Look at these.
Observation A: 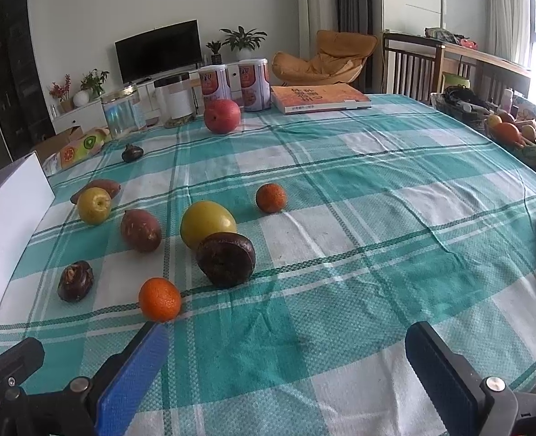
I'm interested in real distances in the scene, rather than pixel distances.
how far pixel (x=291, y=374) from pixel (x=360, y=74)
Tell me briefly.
Around 2.640 m, point to point.

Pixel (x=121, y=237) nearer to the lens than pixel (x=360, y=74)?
Yep

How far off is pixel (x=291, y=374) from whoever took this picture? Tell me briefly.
0.158 m from the camera.

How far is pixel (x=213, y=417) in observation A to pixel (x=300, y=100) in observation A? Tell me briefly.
They're about 0.580 m apart.

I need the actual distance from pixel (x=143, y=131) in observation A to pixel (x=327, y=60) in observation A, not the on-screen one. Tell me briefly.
About 1.985 m.

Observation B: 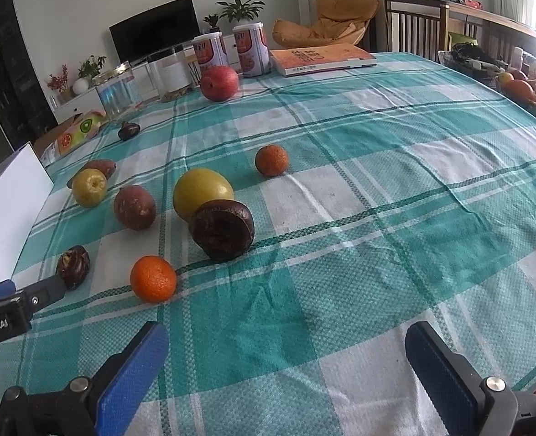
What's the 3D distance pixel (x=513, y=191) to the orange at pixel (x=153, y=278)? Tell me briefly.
It's about 0.328 m.

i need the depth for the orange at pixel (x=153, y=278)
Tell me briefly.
Somewhere near 0.176 m.

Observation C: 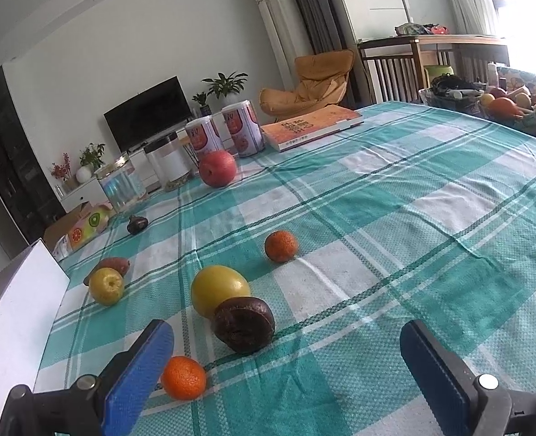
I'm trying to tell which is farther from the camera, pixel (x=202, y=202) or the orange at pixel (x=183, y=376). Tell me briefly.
Pixel (x=202, y=202) is further away.

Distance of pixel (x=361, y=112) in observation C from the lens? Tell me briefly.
That's 0.653 m.

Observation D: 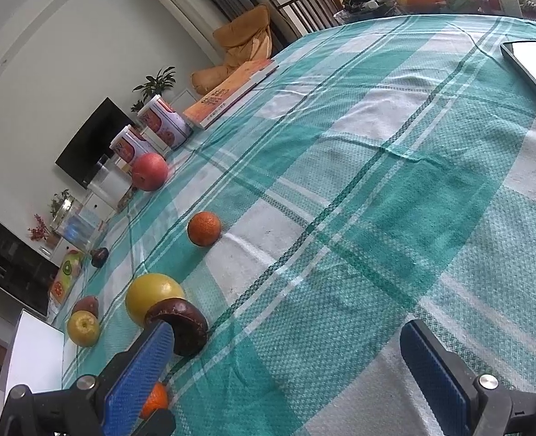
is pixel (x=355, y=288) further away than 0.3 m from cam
Nope

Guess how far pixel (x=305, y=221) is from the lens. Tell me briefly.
0.198 m or so.

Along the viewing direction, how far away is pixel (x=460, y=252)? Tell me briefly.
Roughly 0.115 m from the viewpoint.

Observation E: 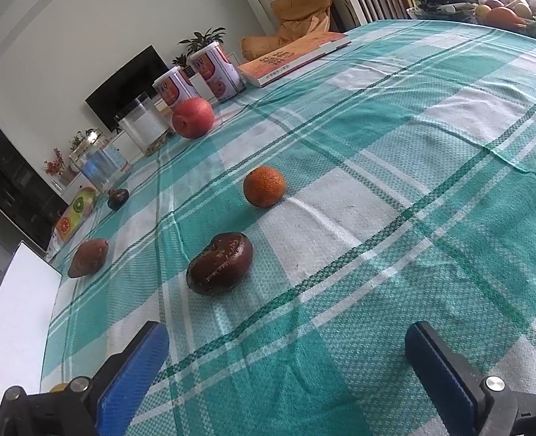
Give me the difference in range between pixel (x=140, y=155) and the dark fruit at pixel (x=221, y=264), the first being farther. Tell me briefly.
Depth difference is 0.394 m.

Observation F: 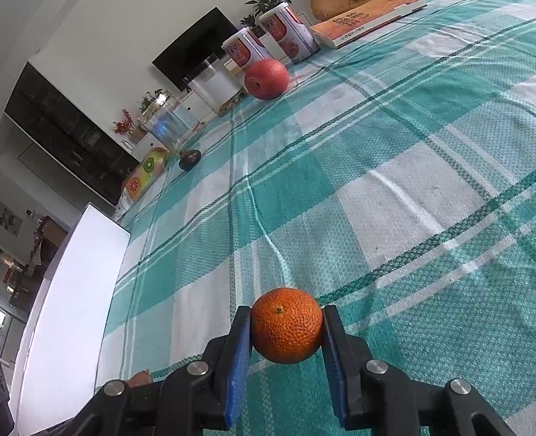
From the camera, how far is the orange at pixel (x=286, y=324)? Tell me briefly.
Close to 0.099 m.

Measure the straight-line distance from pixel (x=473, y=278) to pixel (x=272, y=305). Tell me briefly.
About 0.092 m, straight-line.

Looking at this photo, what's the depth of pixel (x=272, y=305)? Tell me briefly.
Close to 0.105 m.

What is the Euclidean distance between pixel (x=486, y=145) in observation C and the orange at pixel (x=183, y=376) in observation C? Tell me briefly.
It comes to 0.497 m.

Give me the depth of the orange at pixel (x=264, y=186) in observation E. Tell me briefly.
About 0.202 m.

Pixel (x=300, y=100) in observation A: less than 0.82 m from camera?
Yep

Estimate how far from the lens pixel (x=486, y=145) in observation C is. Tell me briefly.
Roughly 0.337 m.

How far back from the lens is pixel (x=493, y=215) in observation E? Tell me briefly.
About 0.115 m.

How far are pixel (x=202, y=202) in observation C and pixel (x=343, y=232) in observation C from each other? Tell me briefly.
~0.280 m

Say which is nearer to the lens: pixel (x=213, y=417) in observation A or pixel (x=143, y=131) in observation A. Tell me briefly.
Should be pixel (x=213, y=417) in observation A.

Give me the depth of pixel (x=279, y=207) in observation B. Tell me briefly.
Roughly 0.235 m.

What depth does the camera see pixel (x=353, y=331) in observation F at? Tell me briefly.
It's roughly 0.124 m from the lens.

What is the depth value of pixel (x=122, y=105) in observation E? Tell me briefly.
Maybe 2.428 m.

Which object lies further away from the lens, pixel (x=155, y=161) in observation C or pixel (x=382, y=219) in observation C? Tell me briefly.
That would be pixel (x=155, y=161) in observation C.

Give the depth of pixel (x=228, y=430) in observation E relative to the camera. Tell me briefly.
Close to 0.108 m.

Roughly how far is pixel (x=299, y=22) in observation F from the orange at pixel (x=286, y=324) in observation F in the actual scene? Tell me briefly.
Around 0.525 m.

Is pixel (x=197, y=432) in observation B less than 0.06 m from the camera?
Nope

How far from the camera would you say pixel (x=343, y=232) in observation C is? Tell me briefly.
It's about 0.280 m away.

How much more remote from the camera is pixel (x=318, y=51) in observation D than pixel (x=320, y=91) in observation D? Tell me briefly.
About 0.128 m further away.

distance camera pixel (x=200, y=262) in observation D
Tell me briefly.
Roughly 0.246 m from the viewpoint.

